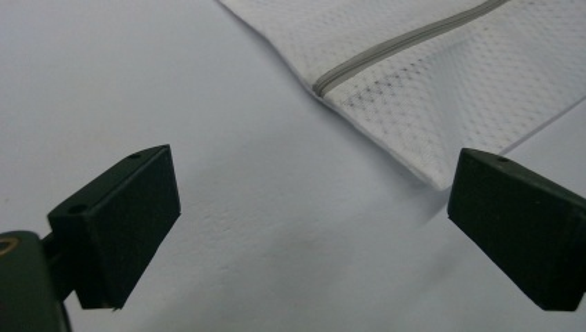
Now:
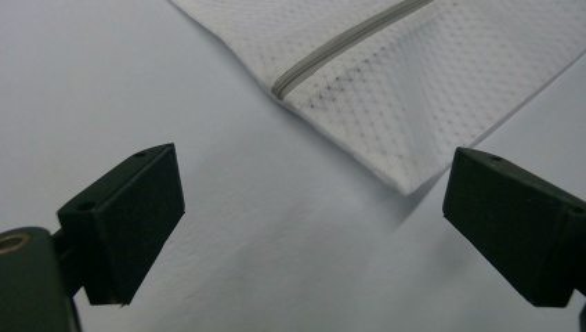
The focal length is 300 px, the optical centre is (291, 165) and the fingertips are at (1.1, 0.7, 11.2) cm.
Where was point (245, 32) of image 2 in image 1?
[289, 33]
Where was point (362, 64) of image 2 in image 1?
[401, 72]
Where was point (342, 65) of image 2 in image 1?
[381, 71]
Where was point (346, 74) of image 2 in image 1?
[385, 79]
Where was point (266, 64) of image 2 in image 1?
[309, 63]
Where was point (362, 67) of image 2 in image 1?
[401, 74]
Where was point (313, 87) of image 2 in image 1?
[353, 88]
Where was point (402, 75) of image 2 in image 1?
[437, 85]
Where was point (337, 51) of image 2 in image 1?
[377, 58]
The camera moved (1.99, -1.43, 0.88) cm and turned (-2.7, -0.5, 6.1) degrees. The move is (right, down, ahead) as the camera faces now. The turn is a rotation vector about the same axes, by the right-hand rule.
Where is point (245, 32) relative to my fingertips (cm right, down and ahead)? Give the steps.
Match in image 1: (289, 33)
Lens distortion: small
Without the rotation = (289, 33) rotated by (2.7, 0.5, -6.1) degrees = (277, 17)
Shift in x = 277 − 245 = 32 px
Pixels from centre = 277 − 291 = -14 px
Depth = (focal length × move right − pixels from centre × move ahead) / shift = (300 × 1.99 − (-14) × 0.88) / 32 = (597 − (-12.32)) / 32 = 609.32 / 32 = 19.0 cm
Right of the camera = (x − centre x) × depth / focal length = (245 − 291) × 19.0 / 300 = -2.9 cm
Down from the camera = (y − centre y) × depth / focal length = (32 − 165) × 19.0 / 300 = -8.4 cm
From the fingertips = (right, down, depth) − fingertips = (-2.9, -8.4, 19.0) − (1.1, 0.7, 11.2) = (-4.0, -9.1, 7.8) cm
Between the fingers? no
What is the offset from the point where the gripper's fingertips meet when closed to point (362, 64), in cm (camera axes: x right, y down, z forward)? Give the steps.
Match in image 1: (401, 72)
Lens distortion: small
Without the rotation = (401, 72) rotated by (2.7, 0.5, -6.1) degrees = (394, 44)
Shift in x = 394 − 362 = 32 px
Pixels from centre = 394 − 291 = 103 px
Depth = (focal length × move right − pixels from centre × move ahead) / shift = (300 × 1.99 − 103 × 0.88) / 32 = (597 − 90.64) / 32 = 506.36 / 32 = 15.8 cm
Right of the camera = (x − centre x) × depth / focal length = (362 − 291) × 15.8 / 300 = 3.7 cm
Down from the camera = (y − centre y) × depth / focal length = (64 − 165) × 15.8 / 300 = -5.3 cm
From the fingertips = (right, down, depth) − fingertips = (3.7, -5.3, 15.8) − (1.1, 0.7, 11.2) = (2.6, -6.0, 4.6) cm
Between the fingers? no
